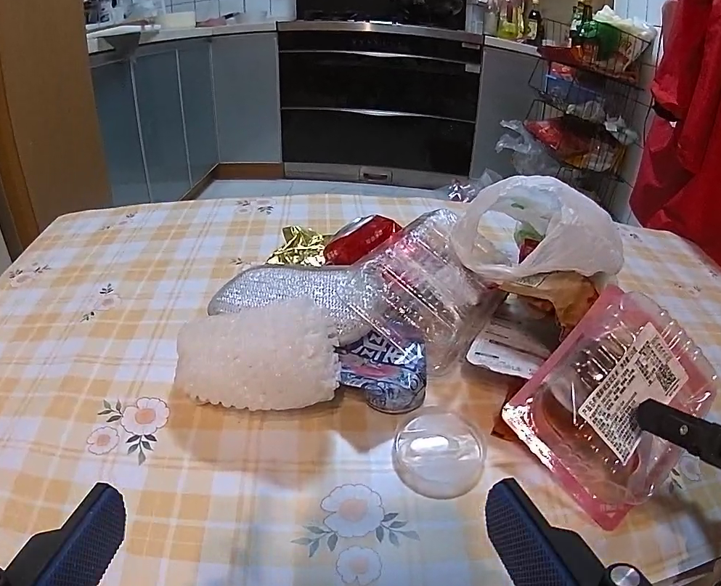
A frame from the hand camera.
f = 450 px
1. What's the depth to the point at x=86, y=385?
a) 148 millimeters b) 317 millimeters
b
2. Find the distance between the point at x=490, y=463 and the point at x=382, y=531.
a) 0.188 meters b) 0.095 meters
b
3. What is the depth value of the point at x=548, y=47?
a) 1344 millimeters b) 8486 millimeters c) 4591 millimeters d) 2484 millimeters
a
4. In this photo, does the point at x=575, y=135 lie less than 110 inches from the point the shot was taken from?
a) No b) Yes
b
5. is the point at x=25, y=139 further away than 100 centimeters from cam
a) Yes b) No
b
